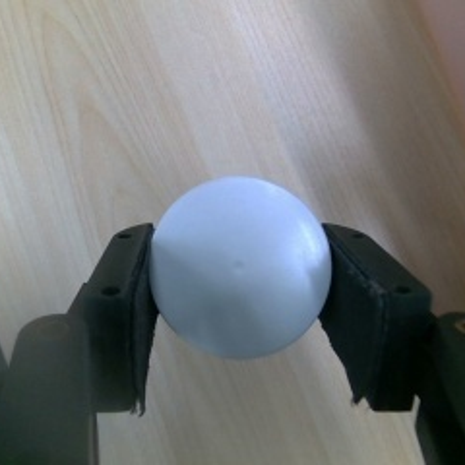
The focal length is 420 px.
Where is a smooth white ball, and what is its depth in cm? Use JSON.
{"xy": [241, 250], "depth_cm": 9.1}
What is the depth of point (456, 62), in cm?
14.3
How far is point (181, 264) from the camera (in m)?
0.09
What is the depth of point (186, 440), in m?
0.17
